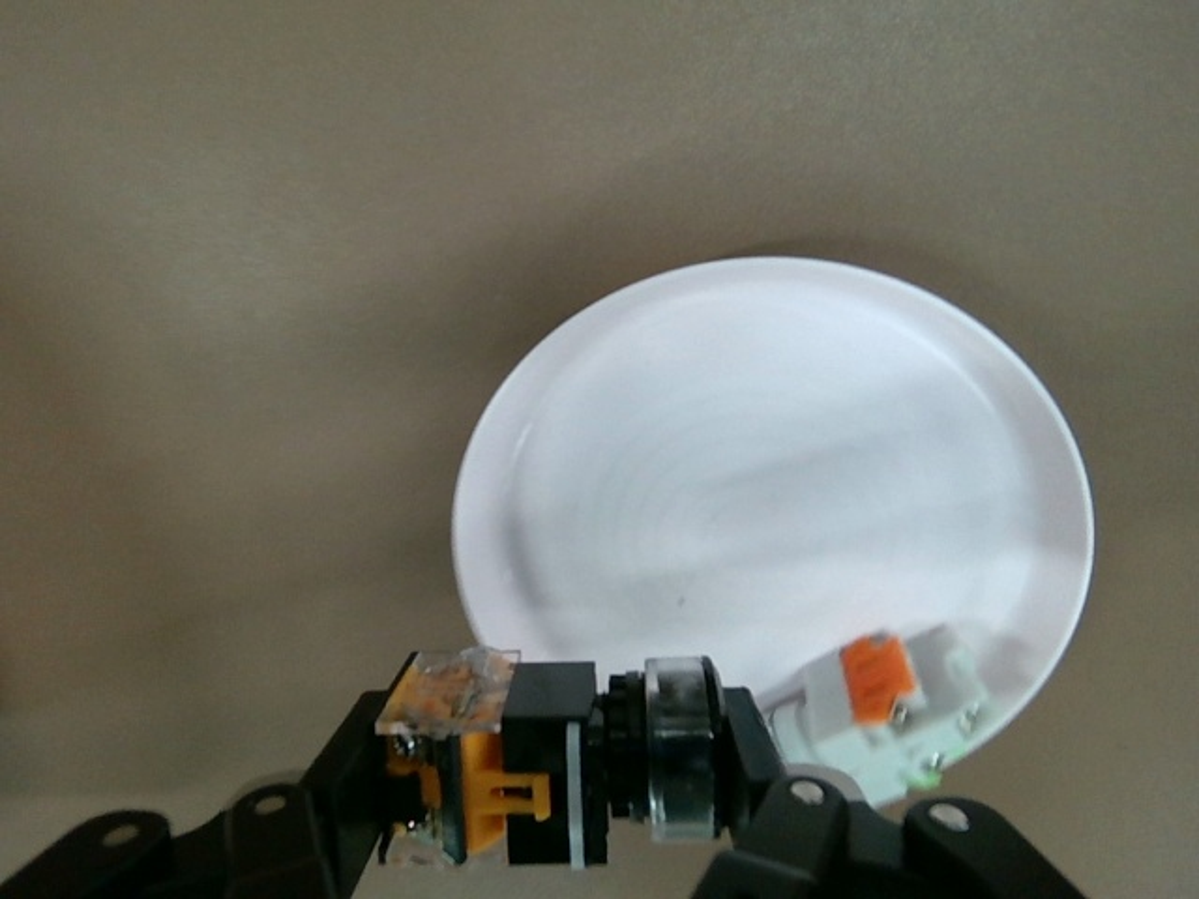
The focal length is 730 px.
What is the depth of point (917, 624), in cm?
23.1
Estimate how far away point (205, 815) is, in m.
0.33
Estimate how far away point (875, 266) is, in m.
0.20
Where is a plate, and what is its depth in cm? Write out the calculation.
Pixel: (759, 463)
Opposite edges: (479, 421), (1093, 541)
Apparent size = sqrt((1093 - 479)^2 + (541 - 421)^2) = 626 px
Real size: about 17.5 cm
Distance from the camera = focal length * real size / apparent size = 730 * 17.5 / 626 = 20.4 cm
